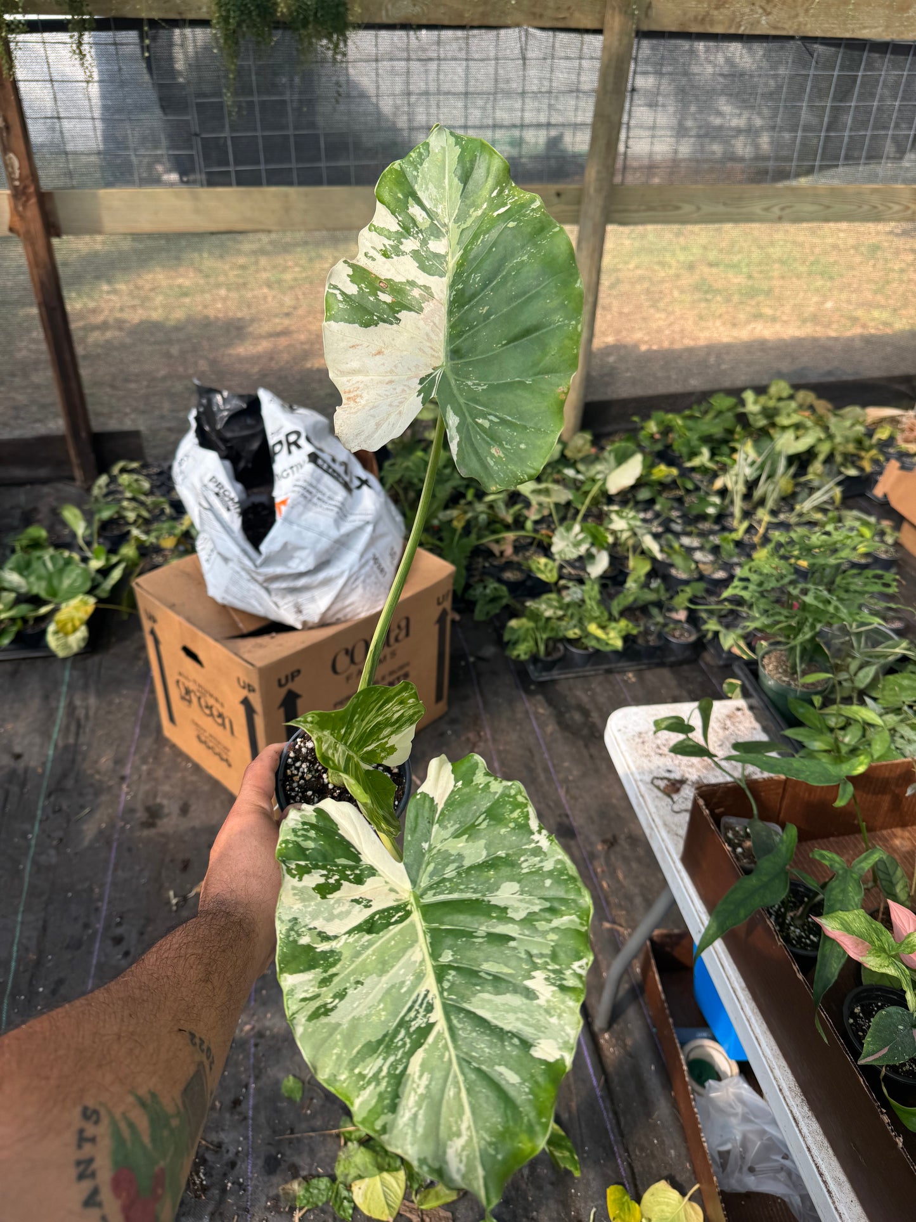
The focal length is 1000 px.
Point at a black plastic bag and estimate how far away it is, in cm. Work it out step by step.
Position in the image: (239, 451)
Edges: (212, 386), (267, 531)
Apparent size = √((267 - 212)² + (531 - 386)²) = 155 px
Real size ≈ 28.7 cm
Depth = focal length · real size / apparent size = 1000 · 28.7 / 155 = 185.2 cm
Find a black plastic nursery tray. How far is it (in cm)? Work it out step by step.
Position in the image: (612, 660)
Edges: (525, 669), (701, 649)
Apparent size = √((701 - 525)² + (669 - 649)²) = 177 px
Real size ≈ 37.2 cm
Depth = focal length · real size / apparent size = 1000 · 37.2 / 177 = 210.2 cm
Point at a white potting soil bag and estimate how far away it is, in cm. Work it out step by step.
Position in the image: (307, 528)
Edges: (187, 433), (383, 602)
Apparent size = √((383 - 187)² + (602 - 433)²) = 259 px
Real size ≈ 43.4 cm
Depth = focal length · real size / apparent size = 1000 · 43.4 / 259 = 167.6 cm
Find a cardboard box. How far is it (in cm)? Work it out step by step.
Position in the image: (276, 663)
Edges: (154, 677), (447, 640)
Apparent size = √((447 - 154)² + (677 - 640)²) = 295 px
Real size ≈ 50.5 cm
Depth = focal length · real size / apparent size = 1000 · 50.5 / 295 = 171.2 cm
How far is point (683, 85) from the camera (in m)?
2.32
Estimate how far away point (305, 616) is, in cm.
165.4
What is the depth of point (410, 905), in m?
0.86
